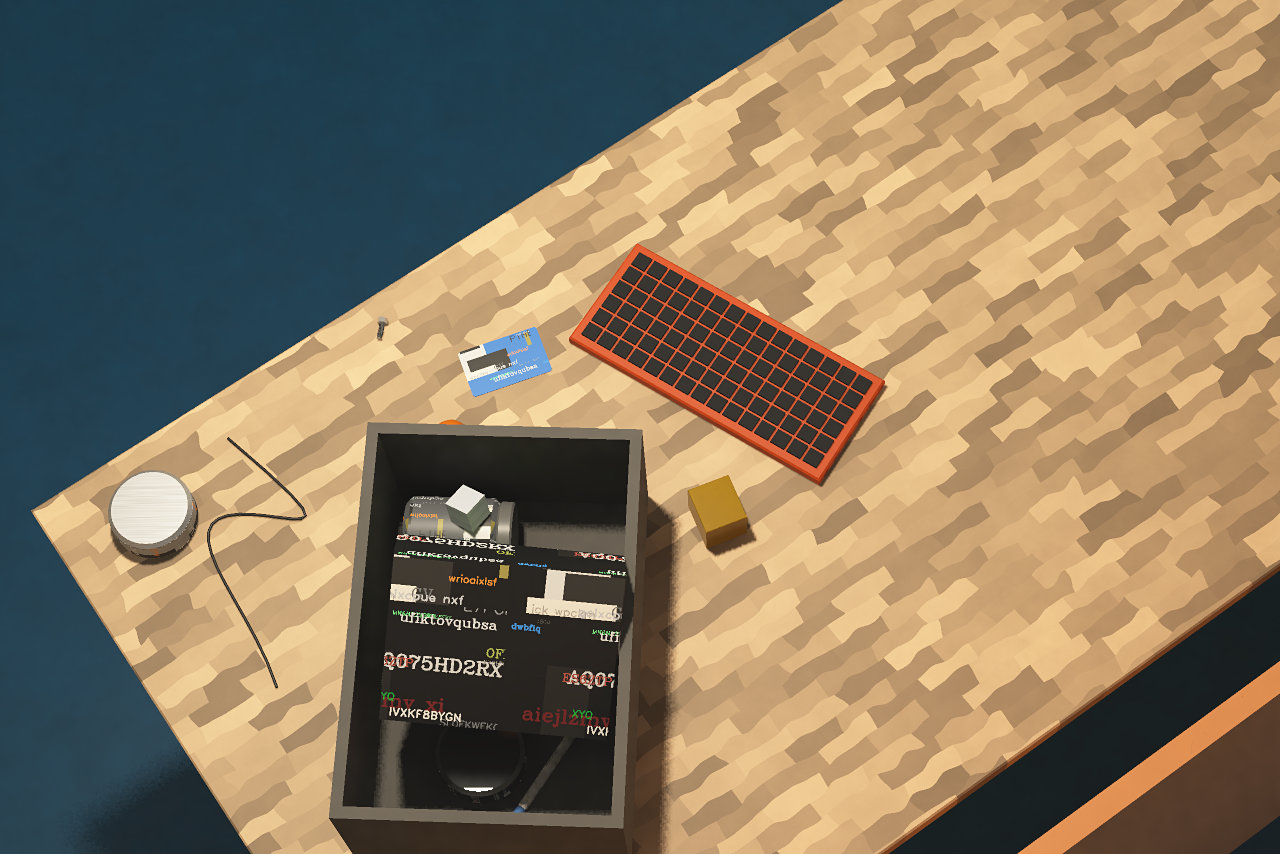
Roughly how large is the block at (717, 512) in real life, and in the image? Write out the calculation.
Actual size ≈ 5.9 cm
Endpoints: (706, 483), (728, 539)
Apparent size = sqrt((728 - 706)^2 + (539 - 483)^2) = 60 px
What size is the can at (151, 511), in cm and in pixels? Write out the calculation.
Actual size ≈ 8.9 cm
Endpoints: (129, 478), (177, 550)
Apparent size = sqrt((177 - 129)^2 + (550 - 478)^2) = 87 px
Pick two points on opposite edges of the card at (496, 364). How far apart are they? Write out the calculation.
Actual size ≈ 8.5 cm
Endpoints: (466, 375), (543, 348)
Apparent size = sqrt((543 - 466)^2 + (375 - 348)^2) = 82 px
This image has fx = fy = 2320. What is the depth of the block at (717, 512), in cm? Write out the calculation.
Depth = focal length * actual size / apparent size = 2320 * 5.9 / 60 = 228.1 cm
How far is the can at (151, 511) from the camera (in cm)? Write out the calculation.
Depth = focal length * actual size / apparent size = 2320 * 8.9 / 87 = 237.3 cm
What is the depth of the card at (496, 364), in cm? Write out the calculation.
Depth = focal length * actual size / apparent size = 2320 * 8.5 / 82 = 240.5 cm
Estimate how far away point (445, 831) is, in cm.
207.5
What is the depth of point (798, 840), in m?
2.20
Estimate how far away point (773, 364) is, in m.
2.38
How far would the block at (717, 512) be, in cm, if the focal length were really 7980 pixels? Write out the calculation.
Depth = focal length * actual size / apparent size = 7980 * 5.9 / 60 = 784.7 cm
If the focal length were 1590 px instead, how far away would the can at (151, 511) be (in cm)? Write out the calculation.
Depth = focal length * actual size / apparent size = 1590 * 8.9 / 87 = 162.7 cm
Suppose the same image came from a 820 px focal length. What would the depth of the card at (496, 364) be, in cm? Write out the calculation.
Depth = focal length * actual size / apparent size = 820 * 8.5 / 82 = 85.0 cm
